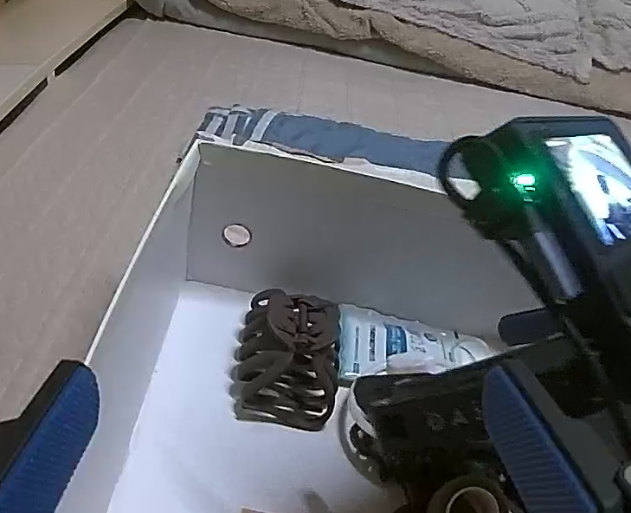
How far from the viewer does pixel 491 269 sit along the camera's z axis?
0.348 m

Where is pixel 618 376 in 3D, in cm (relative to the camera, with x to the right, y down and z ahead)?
(10.5, 4.3, 16.0)

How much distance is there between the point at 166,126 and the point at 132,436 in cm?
36.1

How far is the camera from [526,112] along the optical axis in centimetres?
72.0

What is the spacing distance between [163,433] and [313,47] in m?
0.646

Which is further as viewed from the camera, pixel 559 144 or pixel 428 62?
pixel 428 62

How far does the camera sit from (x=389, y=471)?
0.287 metres

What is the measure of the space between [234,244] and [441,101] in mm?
463

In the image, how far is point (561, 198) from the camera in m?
0.167

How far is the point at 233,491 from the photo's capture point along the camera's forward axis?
26.6 cm

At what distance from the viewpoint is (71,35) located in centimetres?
63.1

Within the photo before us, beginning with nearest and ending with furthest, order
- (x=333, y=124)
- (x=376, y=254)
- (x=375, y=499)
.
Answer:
(x=375, y=499) → (x=376, y=254) → (x=333, y=124)

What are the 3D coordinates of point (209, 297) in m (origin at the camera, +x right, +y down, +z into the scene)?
(-0.074, 0.029, 0.364)

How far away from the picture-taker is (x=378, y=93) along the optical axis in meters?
0.693

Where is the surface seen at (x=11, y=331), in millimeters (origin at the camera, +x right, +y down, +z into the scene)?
(-210, 55, 325)

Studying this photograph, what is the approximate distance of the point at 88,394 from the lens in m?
0.112

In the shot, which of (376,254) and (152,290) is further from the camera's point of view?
(376,254)

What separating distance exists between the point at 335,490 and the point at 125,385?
0.129 metres

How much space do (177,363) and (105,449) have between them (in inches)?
3.81

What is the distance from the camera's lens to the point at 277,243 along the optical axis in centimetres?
34.9

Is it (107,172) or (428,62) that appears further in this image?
(428,62)

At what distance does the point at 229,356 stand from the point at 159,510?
4.43 inches

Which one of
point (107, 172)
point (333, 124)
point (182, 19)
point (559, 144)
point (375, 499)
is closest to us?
point (559, 144)
